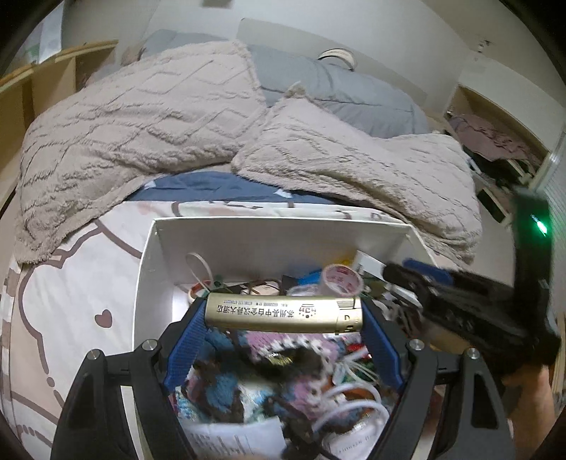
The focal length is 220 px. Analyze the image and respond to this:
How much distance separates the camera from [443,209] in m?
0.406

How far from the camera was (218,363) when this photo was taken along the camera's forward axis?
0.457 ft

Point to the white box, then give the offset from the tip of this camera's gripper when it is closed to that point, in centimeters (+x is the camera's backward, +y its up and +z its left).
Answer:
(283, 226), offset (-7.7, 5.0, -0.3)

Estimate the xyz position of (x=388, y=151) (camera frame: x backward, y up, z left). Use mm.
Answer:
(-534, 265, -312)

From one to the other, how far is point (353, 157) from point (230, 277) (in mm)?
351

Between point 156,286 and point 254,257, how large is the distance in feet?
0.353

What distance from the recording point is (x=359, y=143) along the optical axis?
486 millimetres

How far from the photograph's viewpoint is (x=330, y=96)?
595 millimetres

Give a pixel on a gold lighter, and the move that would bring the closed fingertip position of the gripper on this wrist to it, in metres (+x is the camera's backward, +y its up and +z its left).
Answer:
(283, 314), offset (0.029, 0.000, -0.001)

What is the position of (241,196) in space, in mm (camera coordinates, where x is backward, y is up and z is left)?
(-367, 81, 69)

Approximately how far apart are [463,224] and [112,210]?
734 millimetres

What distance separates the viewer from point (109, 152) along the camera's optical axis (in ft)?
0.815

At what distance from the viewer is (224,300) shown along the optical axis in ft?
0.350

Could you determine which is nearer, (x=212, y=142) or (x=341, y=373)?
(x=341, y=373)

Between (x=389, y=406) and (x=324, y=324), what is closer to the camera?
(x=324, y=324)

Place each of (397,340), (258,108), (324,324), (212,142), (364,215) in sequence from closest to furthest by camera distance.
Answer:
(397,340), (324,324), (364,215), (212,142), (258,108)

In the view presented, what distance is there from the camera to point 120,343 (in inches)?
6.85

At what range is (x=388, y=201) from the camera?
0.408m

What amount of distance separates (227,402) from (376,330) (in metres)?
0.120

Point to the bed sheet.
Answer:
[71,301]
